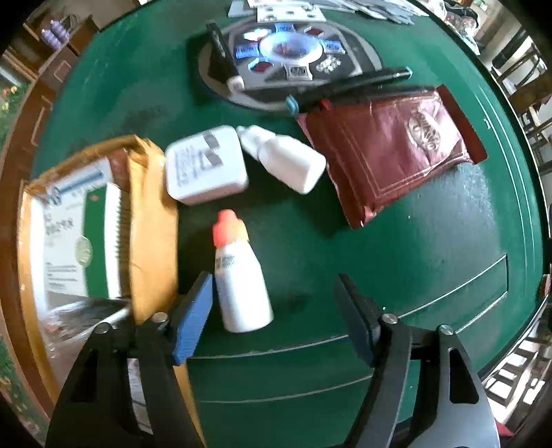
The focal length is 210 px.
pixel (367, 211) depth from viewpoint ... 5 inches
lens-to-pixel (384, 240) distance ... 5 inches
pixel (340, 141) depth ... 5 inches
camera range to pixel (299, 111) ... 5 inches
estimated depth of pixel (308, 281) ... 5 inches
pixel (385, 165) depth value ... 5 inches
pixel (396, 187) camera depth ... 5 inches
